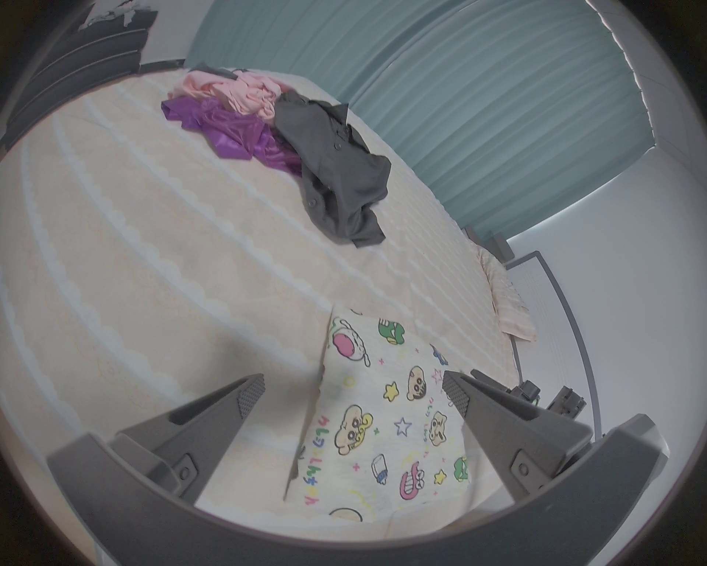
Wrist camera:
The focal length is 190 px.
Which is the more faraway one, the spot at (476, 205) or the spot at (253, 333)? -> the spot at (476, 205)
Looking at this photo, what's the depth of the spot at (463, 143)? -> 101.6 centimeters
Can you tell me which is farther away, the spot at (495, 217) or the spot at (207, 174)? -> the spot at (495, 217)
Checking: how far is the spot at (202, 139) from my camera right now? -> 19.4 centimeters
